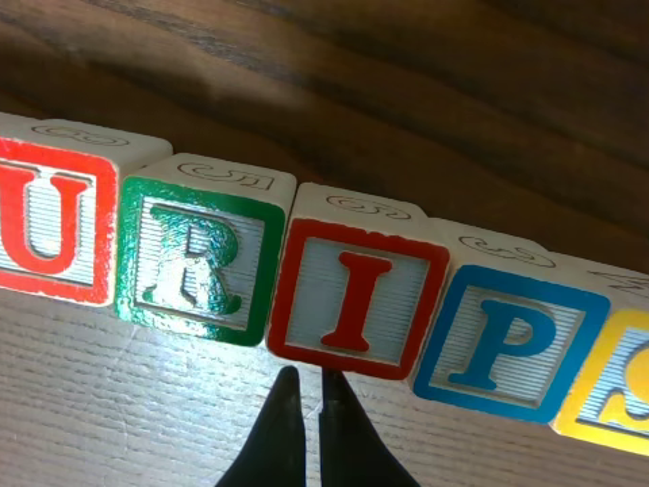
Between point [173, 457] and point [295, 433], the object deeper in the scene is point [173, 457].
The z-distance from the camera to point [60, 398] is 5.0 inches.
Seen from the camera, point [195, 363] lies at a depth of 4.8 inches.
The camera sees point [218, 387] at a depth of 4.9 inches.
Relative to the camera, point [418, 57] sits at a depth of 3.8 inches.
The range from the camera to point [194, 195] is 3.0 inches.
